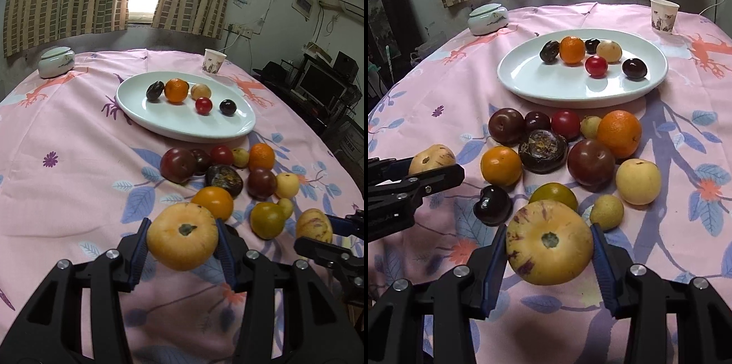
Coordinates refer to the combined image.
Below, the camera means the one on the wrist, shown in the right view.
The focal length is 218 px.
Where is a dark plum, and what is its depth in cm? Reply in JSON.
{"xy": [591, 162], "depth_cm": 17.1}
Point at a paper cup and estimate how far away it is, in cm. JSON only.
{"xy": [663, 16], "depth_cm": 34.6}
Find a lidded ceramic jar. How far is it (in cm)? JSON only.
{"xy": [488, 19], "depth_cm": 51.9}
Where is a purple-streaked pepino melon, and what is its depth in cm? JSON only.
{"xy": [549, 242], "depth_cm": 9.9}
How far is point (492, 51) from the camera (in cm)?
43.0
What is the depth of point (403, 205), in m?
0.099
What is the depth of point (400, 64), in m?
1.257
